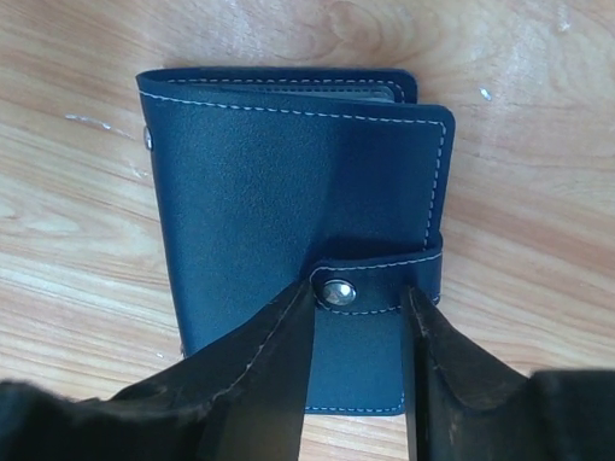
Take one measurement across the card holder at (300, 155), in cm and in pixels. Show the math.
Actual size ≈ 7.8 cm
Opposite edges: (164, 239), (442, 243)
Size in the image = √((442 − 164)² + (243 − 239)²) = 278 px
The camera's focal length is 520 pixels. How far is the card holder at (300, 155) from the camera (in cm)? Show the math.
Distance from the camera = focal length × actual size ÷ size in the image = 520 × 7.8 ÷ 278 = 14.6 cm
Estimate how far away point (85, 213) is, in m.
0.160
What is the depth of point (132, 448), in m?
0.046
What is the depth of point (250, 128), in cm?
13.0
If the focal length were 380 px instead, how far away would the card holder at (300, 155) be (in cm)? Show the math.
Distance from the camera = focal length × actual size ÷ size in the image = 380 × 7.8 ÷ 278 = 10.7 cm
